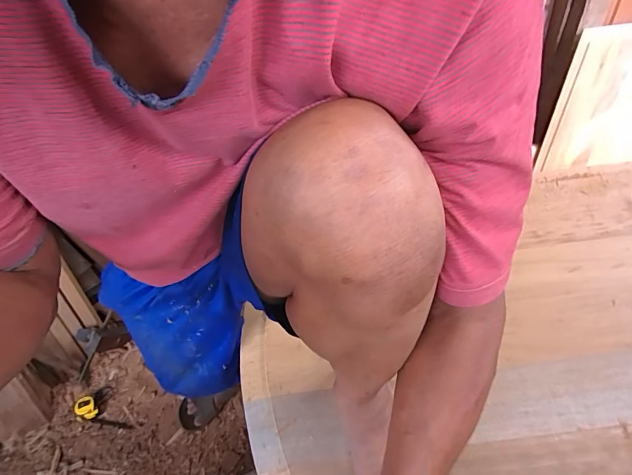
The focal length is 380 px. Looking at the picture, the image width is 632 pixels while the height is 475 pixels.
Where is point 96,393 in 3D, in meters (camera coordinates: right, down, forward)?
(-0.702, 0.496, 1.173)

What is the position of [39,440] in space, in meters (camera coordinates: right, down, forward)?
(-0.808, 0.592, 1.064)

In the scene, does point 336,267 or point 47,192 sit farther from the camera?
point 47,192

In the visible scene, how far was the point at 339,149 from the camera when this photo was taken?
18.8 centimetres

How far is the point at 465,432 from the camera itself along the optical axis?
1.076 feet

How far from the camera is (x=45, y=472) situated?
101.2cm

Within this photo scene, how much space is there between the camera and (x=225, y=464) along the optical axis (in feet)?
3.443

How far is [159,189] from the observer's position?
0.903 ft

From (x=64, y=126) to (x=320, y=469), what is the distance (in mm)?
499

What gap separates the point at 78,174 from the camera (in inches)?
9.47

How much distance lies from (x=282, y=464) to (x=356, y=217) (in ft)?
1.499

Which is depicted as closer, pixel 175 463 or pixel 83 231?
pixel 83 231

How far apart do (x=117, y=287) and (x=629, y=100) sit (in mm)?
2034

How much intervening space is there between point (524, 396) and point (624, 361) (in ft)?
0.555

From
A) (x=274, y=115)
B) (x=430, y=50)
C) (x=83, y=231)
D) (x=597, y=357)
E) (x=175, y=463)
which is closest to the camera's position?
(x=430, y=50)

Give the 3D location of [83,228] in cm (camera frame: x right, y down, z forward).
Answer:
(-19.3, -0.8, 30.3)

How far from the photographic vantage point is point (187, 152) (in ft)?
0.863

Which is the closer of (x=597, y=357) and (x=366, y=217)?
(x=366, y=217)

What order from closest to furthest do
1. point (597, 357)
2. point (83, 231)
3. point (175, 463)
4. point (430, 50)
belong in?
point (430, 50) → point (83, 231) → point (597, 357) → point (175, 463)

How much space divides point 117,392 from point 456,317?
1.209 m

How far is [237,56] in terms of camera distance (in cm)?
18.4

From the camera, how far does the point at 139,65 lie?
21.0 centimetres

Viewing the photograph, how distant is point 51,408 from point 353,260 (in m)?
1.349
